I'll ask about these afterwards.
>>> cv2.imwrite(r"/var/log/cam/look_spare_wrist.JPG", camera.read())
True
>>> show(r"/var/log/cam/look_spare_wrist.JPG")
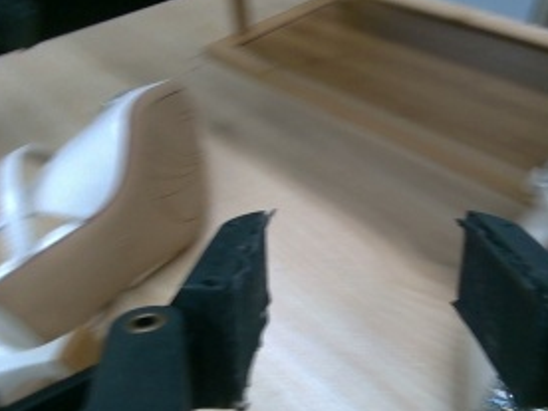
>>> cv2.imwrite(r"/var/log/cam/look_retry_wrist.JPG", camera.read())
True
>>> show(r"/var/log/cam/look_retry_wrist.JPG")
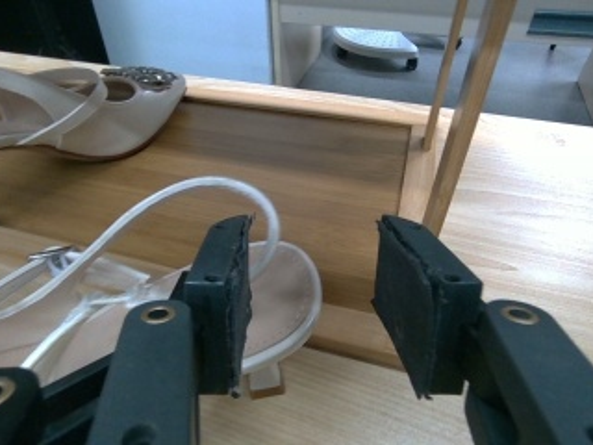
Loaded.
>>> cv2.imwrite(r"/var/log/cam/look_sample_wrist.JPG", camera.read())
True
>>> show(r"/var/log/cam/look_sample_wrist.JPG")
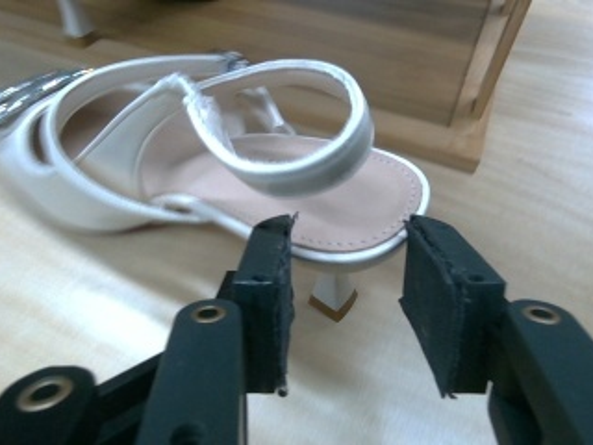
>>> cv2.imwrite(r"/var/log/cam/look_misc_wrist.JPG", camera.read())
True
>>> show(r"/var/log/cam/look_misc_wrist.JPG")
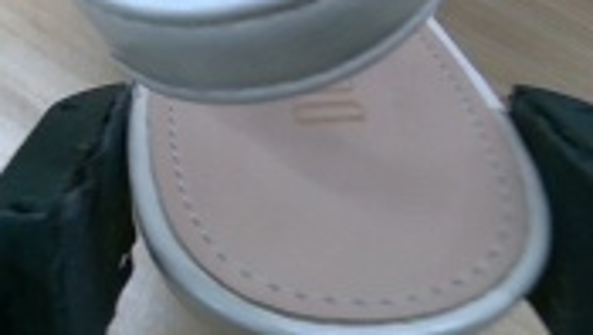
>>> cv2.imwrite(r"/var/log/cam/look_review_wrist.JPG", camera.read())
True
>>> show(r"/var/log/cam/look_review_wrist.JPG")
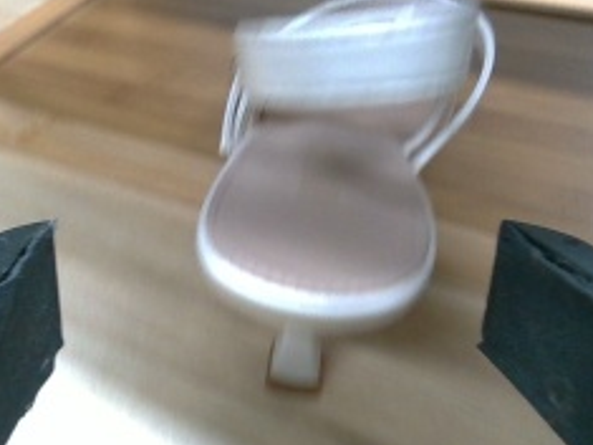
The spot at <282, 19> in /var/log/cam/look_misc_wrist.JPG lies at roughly 74 mm from the camera.
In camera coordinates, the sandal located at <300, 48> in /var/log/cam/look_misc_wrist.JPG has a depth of 77 mm.
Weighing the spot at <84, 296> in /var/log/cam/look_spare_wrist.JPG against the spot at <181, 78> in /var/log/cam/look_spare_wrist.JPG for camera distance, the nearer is the spot at <84, 296> in /var/log/cam/look_spare_wrist.JPG.
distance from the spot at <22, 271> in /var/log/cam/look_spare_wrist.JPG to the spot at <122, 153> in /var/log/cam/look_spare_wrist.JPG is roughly 66 mm
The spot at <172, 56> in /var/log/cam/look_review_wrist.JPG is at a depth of 282 mm.
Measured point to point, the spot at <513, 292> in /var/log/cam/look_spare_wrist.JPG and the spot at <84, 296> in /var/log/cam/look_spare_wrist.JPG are 195 mm apart.
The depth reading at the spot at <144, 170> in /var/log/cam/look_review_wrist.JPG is 213 mm.
